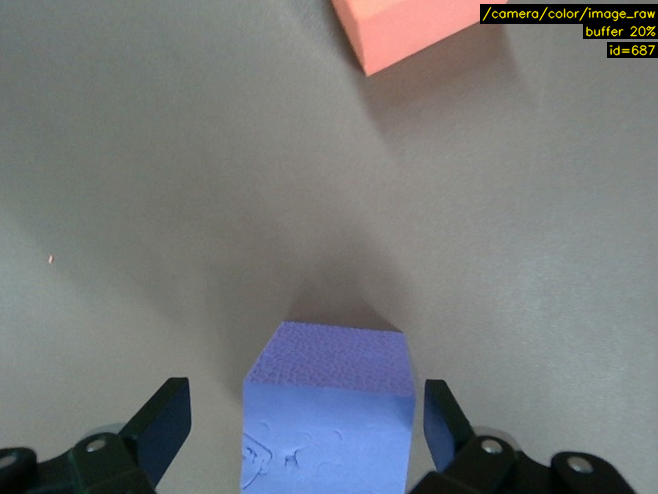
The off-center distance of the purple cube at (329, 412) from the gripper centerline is nine millimetres right.
